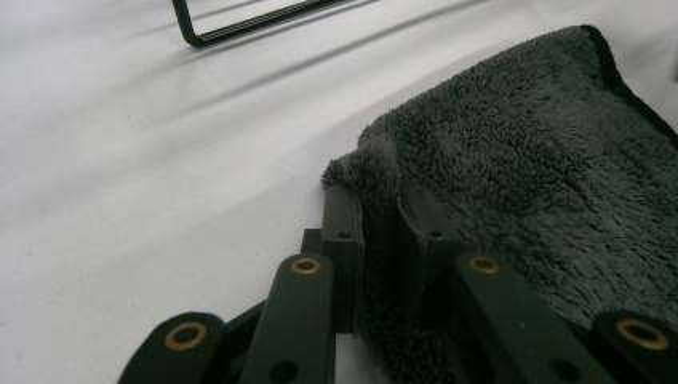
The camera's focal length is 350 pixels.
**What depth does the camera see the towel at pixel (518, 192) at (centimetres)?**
The camera is 9.5 cm from the towel at pixel (518, 192).

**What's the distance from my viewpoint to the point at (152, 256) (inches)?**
The depth is 3.9 in.

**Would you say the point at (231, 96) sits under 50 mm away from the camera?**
no

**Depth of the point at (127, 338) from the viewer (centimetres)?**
I'd estimate 9.0 cm.

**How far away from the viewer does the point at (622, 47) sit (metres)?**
Roughly 0.190 m from the viewpoint.

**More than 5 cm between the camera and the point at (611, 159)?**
yes

